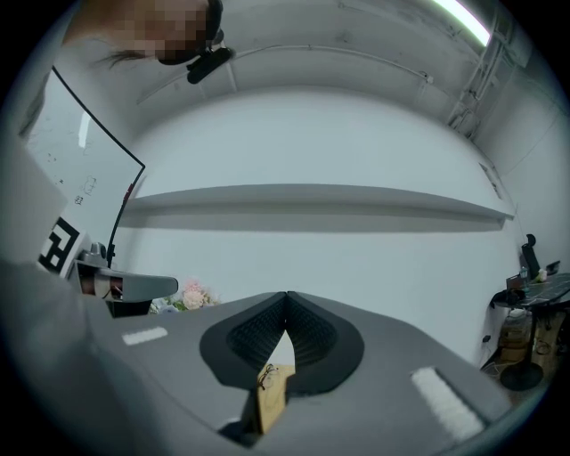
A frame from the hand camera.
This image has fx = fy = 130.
The point at x=410, y=268 lies at roughly 0.499 meters from the camera.
The depth of the point at x=302, y=224 is 0.623 meters.
Comparing the point at x=289, y=282 and the point at x=283, y=202, the more distant object is the point at x=283, y=202.
Comparing how far the point at x=237, y=213 and the point at x=370, y=197 are from the camera, the nearer is the point at x=370, y=197.
